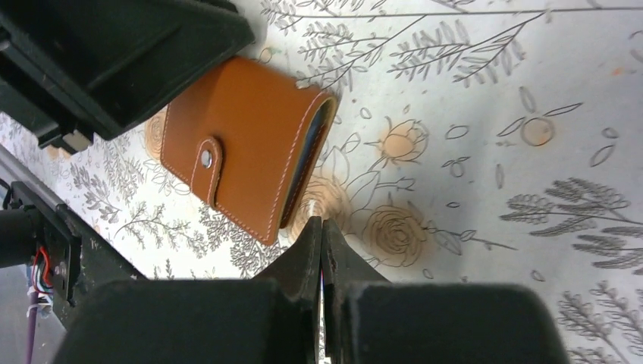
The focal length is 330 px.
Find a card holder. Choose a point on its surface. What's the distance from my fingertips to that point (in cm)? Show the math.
Where the fingertips would meet: pixel (322, 226), depth ≈ 14.9 cm
Card holder: pixel (249, 123), depth ≈ 15.6 cm
Forward = object depth - fingertip depth = 15.6 - 14.9 = 0.7 cm
Right of the fingertips ≈ -3.5 cm
Down from the fingertips ≈ -4.8 cm
Straight-line distance = √(forward² + right² + down²) = √(0.7² + (-3.5)² + (-4.8)²) = 6.0 cm
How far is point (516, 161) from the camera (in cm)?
11.2
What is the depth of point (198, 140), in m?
0.178
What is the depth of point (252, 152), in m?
0.156
